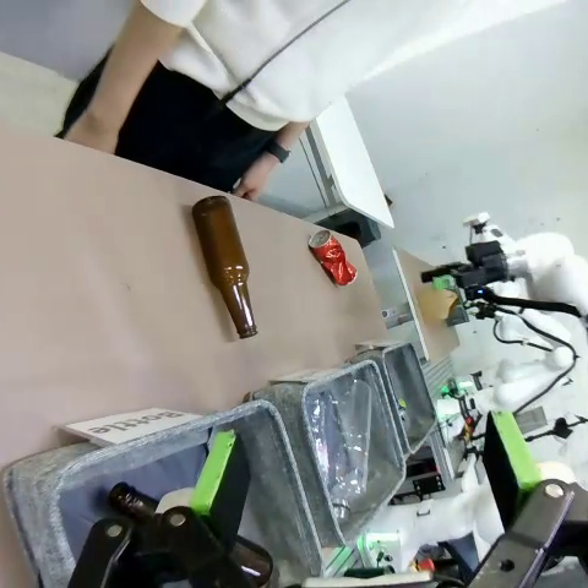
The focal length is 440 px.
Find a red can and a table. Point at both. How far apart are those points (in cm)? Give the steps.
Red can: at (332, 257), depth ~ 90.4 cm
Table: at (32, 245), depth ~ 34.7 cm
Gap in the image plane ~ 30.5 cm
Depth gap = 90.4 - 34.7 = 55.7 cm
Straight-line distance = sqrt(gap in the image plane**2 + depth gap**2) = sqrt(30.5**2 + 55.7**2) = 63.5 cm
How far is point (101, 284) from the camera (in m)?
0.412
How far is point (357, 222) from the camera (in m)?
3.535
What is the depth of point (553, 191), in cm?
329.4
